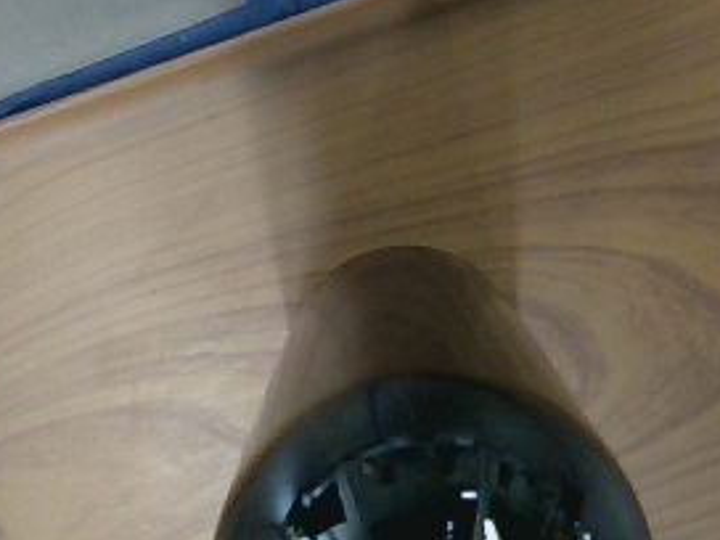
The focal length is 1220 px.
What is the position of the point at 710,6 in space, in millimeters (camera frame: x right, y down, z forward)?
(95, -72, 336)

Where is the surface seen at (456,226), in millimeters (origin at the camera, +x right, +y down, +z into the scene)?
(27, -12, 349)

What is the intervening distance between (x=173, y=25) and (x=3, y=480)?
0.144 m

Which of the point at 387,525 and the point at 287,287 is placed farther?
the point at 287,287

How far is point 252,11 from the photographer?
0.333 metres

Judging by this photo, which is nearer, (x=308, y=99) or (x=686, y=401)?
(x=308, y=99)

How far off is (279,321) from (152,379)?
41 mm

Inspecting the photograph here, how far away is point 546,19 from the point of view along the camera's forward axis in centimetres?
33.6

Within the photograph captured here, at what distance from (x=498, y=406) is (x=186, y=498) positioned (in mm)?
188

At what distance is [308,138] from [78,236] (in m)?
0.071

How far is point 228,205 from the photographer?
346mm

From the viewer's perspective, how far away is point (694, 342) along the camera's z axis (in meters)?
0.360

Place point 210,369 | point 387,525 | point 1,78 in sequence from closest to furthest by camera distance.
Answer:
point 387,525
point 1,78
point 210,369

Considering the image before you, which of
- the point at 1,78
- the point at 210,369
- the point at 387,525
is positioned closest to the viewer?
the point at 387,525

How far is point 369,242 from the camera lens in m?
0.350

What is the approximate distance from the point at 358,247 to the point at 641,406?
98 millimetres

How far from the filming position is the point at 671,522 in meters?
0.375

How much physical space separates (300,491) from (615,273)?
0.180 m

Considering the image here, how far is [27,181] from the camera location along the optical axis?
0.343 meters

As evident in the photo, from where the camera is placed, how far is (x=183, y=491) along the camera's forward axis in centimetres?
36.7

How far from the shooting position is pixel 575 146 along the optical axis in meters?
0.344

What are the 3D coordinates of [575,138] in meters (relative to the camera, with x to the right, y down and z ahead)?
(0.060, -0.037, 0.344)
